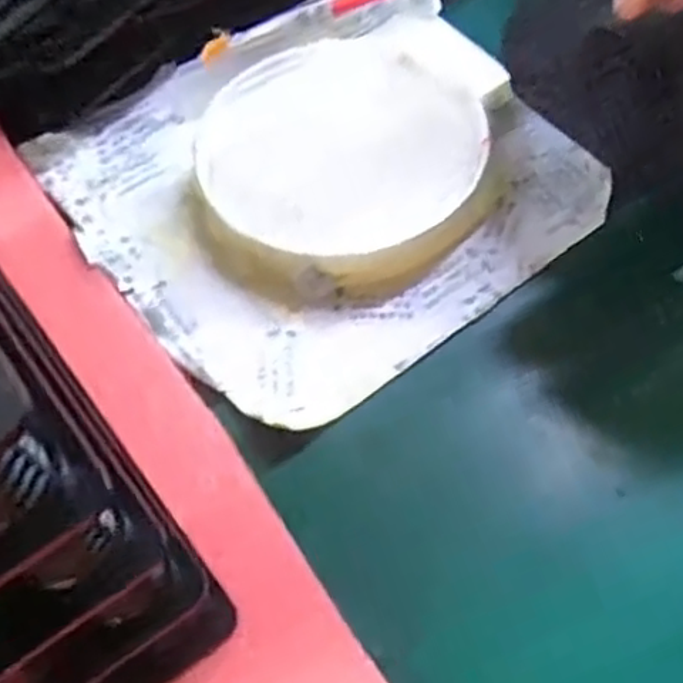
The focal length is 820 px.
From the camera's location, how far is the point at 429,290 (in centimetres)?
32.6

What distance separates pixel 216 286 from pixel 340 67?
0.383 ft

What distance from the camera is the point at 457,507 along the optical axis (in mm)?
303

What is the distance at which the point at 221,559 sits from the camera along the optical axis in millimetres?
267

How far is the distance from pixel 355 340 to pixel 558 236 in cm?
9.4

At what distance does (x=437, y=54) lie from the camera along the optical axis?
37.6 centimetres

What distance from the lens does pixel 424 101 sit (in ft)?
1.17

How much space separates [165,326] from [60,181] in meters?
0.09

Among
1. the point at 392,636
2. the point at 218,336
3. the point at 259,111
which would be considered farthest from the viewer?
the point at 259,111

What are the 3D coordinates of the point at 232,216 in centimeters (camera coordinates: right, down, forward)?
(-4.0, -4.7, 33.1)

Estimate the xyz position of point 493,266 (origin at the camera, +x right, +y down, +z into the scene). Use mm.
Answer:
(61, -30, 326)

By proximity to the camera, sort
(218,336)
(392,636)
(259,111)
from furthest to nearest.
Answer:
(259,111), (218,336), (392,636)

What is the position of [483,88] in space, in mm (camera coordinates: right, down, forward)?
(62, -107, 356)

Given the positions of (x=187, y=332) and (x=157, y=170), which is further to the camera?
(x=157, y=170)

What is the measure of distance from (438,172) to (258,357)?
10.3 cm

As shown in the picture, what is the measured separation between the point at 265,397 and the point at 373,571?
7.5 cm

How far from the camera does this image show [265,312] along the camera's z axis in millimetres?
331

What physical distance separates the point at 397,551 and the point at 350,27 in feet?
0.86

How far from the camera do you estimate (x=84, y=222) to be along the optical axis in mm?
365

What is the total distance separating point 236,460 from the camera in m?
0.29

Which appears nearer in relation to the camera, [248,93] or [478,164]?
[478,164]

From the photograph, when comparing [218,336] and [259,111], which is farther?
[259,111]

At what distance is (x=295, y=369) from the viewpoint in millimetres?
314
